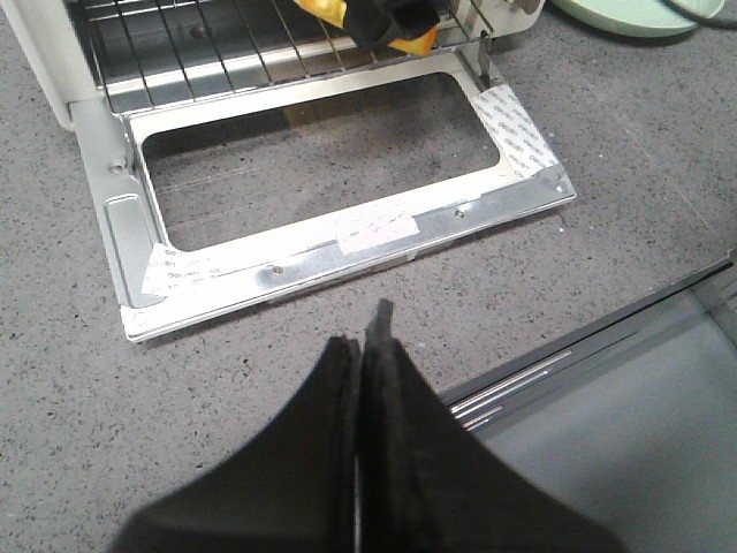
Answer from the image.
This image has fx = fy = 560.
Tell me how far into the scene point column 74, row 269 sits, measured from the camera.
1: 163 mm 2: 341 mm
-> 2
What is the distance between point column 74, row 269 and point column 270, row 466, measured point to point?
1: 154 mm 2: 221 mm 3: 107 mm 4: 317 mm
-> 4
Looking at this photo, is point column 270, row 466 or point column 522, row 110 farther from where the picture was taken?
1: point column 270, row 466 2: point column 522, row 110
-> 2
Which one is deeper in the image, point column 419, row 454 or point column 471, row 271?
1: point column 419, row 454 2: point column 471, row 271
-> 2
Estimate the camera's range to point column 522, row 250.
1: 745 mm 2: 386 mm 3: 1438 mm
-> 2
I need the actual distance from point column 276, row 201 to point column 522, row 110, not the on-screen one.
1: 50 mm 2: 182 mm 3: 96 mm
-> 2
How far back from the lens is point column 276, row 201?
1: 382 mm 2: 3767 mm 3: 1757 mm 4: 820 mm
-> 1
